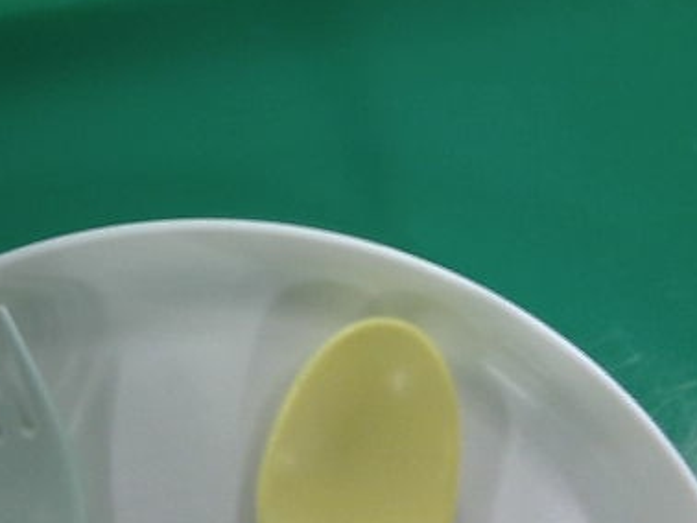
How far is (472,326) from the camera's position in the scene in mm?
140

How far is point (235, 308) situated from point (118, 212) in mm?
28

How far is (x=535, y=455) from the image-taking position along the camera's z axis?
14.9 cm

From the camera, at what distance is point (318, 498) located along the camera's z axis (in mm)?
144

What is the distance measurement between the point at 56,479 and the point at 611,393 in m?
0.092

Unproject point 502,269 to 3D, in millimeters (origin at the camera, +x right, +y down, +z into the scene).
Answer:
(28, 1, 157)

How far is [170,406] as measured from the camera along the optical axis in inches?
5.74

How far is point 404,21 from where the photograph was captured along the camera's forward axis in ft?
0.500

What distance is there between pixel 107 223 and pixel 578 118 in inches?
3.41

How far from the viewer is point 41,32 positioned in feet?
0.483

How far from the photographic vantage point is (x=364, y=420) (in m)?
0.145

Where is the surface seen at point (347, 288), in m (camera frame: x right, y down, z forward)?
(0.000, 0.004, 0.140)

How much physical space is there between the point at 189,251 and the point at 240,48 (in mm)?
40

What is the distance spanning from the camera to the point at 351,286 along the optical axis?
0.139 m

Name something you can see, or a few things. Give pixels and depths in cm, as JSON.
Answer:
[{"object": "spoon", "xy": [358, 477], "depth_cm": 14.5}, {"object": "plate", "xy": [168, 321], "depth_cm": 14.4}]
